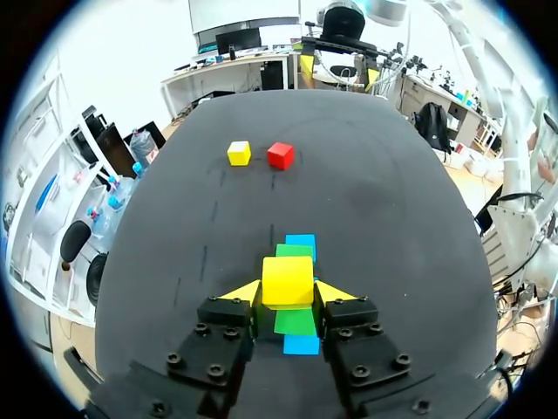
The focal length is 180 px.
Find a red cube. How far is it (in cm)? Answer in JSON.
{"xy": [282, 153], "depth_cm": 26.8}
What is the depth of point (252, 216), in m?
0.242
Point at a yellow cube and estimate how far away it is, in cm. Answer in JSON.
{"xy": [288, 275], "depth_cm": 10.6}
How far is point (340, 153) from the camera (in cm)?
31.4
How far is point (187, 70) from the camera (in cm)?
163.5
